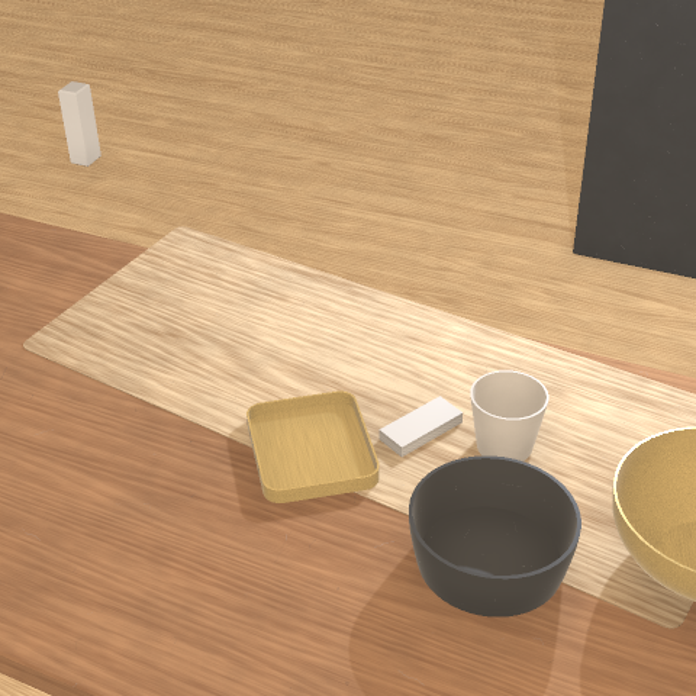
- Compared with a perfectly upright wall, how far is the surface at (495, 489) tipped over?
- approximately 10 degrees
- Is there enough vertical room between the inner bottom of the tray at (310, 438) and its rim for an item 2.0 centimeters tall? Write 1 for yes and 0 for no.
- 0
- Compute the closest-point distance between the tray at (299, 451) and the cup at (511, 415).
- approximately 8.5 centimeters
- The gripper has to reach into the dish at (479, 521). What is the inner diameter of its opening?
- approximately 11.8 centimeters
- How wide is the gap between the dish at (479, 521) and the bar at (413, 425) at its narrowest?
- approximately 7.2 centimeters
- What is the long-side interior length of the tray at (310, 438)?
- approximately 10.8 centimeters
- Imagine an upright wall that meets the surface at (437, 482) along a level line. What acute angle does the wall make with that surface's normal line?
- approximately 83 degrees
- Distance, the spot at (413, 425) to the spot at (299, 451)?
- approximately 10.1 centimeters
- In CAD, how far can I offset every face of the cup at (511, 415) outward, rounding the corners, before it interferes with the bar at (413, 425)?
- approximately 2.0 centimeters
